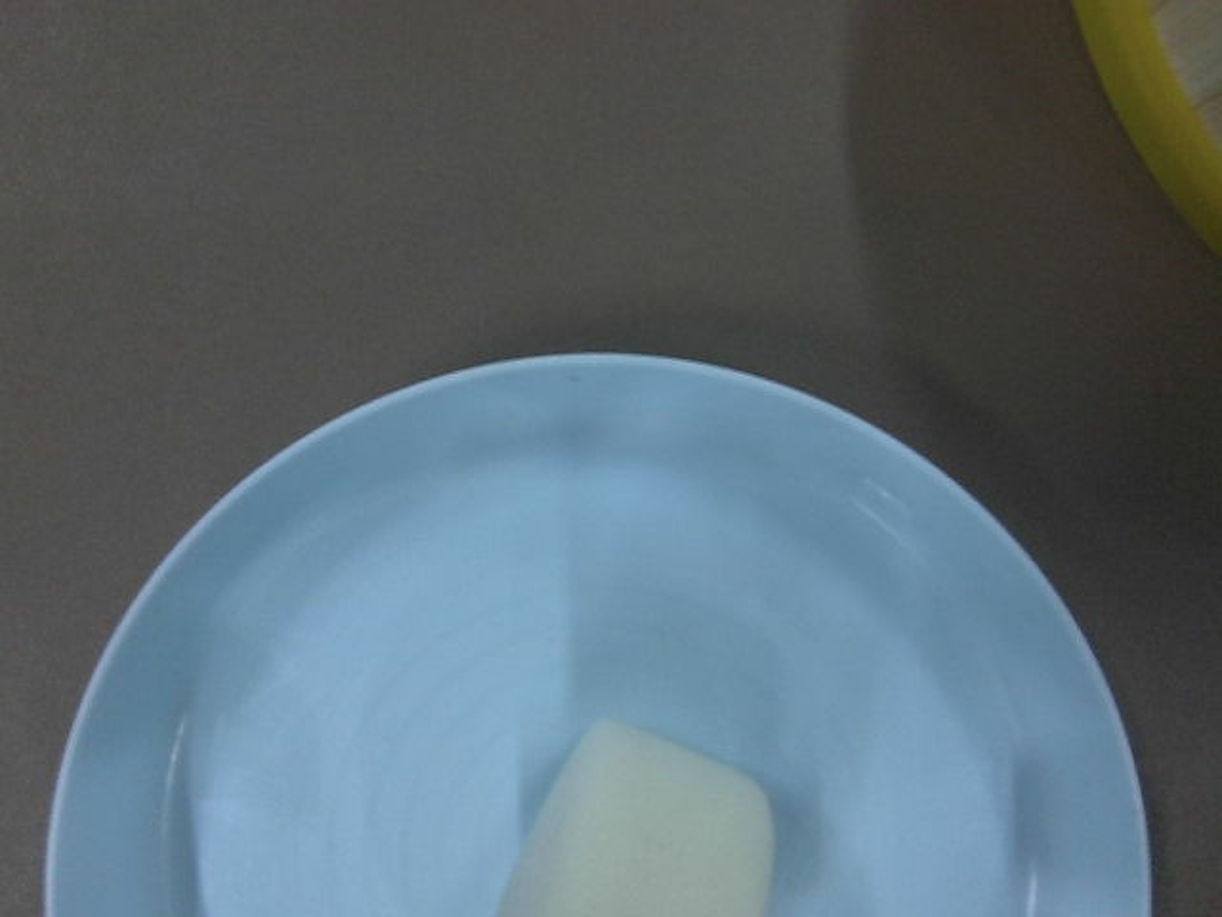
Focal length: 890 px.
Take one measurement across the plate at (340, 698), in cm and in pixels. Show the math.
True size ≈ 15.8 cm
Edges: (115, 636), (1079, 636)
Apparent size = 1079 - 115 = 964 px
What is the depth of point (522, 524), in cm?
16.4
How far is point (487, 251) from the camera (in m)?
0.167
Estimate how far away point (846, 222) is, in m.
0.167
